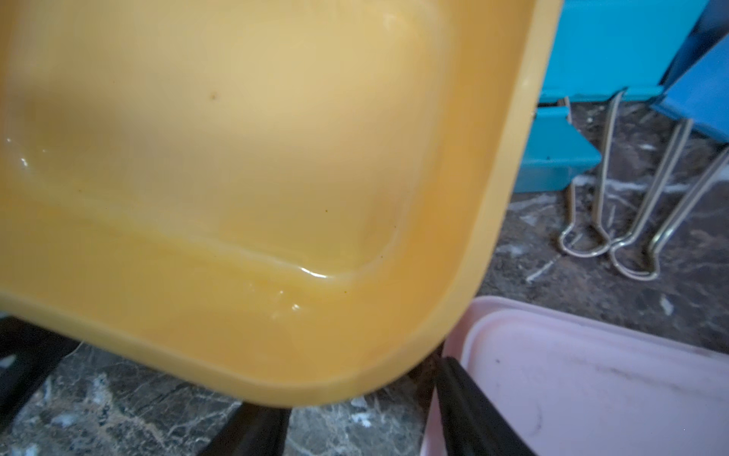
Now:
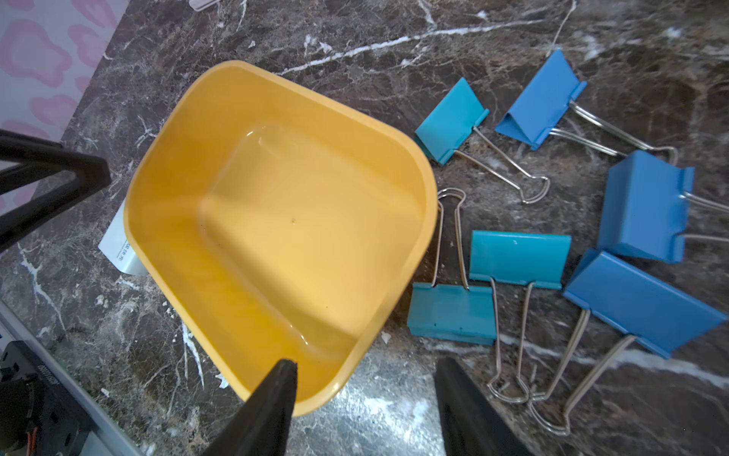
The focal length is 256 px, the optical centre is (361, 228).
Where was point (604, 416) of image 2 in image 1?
[691, 248]
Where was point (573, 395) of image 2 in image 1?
[660, 231]
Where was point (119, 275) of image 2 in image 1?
out of view
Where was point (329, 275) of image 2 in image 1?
[303, 129]
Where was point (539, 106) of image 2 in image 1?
out of view
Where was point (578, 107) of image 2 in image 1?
out of view
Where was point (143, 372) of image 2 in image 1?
out of view
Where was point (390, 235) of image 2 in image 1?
[399, 51]
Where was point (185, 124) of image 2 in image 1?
out of view
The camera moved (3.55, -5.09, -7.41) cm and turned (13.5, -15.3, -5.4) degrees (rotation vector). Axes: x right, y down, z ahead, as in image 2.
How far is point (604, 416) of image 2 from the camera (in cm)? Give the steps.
Same point in image 1: (691, 248)
Lens distortion: small, but non-square pixels can throw off triangulation
Depth by eye ≈ 13.8 cm
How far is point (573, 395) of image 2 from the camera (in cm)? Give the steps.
Same point in image 1: (660, 231)
Lens distortion: small, but non-square pixels can throw off triangulation
Depth by eye ≈ 14.4 cm
